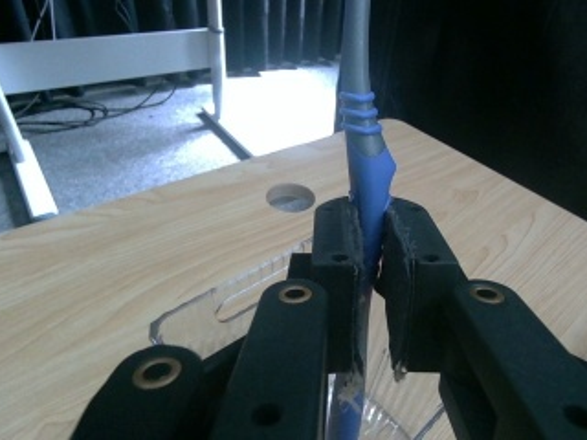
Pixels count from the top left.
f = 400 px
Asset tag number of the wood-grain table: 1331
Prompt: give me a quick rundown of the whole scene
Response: A black two-finger gripper is holding a blue and grey toothbrush-like handle upright above a light wood-grain tabletop. A clear plastic container sits on the table behind and below the fingers. In the background there's a white metal frame, cables on a grey carpet and dark curtains.

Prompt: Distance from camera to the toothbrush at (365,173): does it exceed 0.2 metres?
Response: No

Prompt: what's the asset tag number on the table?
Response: The table's asset tag number is 1331.

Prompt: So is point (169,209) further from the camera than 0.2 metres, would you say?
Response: Yes

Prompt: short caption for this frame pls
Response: Gripper holding a blue and grey handle

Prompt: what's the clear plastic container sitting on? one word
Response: Table

